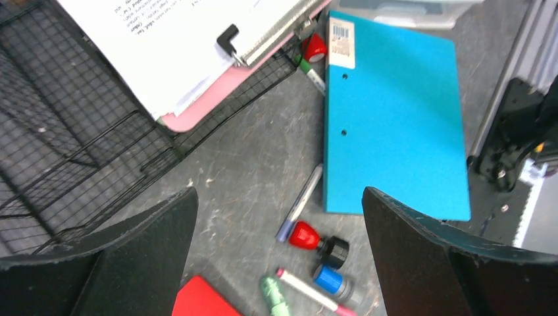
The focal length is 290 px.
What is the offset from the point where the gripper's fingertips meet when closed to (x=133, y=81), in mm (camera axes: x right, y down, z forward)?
(-95, -69, 35)

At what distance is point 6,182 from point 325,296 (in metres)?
0.430

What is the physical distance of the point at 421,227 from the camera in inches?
3.59

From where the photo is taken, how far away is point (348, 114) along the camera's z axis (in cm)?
40.6

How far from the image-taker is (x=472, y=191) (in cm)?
44.7

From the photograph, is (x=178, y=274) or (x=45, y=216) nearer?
(x=178, y=274)

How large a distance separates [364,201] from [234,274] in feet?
0.929

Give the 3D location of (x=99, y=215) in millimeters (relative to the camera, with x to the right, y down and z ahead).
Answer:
(-236, 72, 361)

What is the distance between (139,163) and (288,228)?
0.219m

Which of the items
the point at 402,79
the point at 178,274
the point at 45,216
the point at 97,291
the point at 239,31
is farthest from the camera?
the point at 402,79

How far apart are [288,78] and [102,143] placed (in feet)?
0.908

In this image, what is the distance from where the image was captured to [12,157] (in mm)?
357

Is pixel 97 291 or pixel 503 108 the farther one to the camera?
pixel 503 108

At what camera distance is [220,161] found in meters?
0.397

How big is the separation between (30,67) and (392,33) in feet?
1.735

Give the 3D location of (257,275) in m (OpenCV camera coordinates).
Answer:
(-0.035, 0.155, 0.378)

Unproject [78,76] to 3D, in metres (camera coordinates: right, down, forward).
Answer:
(-0.282, -0.113, 0.388)

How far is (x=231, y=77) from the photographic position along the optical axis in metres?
0.196

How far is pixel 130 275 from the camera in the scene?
0.083 metres

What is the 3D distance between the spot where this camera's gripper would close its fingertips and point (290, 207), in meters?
0.257

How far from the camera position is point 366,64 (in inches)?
17.00

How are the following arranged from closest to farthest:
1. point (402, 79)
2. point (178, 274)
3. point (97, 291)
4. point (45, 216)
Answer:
1. point (97, 291)
2. point (178, 274)
3. point (45, 216)
4. point (402, 79)

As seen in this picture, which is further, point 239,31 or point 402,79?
point 402,79

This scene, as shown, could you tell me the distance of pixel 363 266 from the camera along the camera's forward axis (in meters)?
0.402

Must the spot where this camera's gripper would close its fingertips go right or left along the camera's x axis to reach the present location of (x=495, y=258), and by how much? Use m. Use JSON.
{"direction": "right", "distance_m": 0.047}

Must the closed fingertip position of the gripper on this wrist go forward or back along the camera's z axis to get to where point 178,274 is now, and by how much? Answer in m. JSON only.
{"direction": "back", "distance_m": 0.028}

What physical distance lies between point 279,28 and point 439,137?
0.359 m
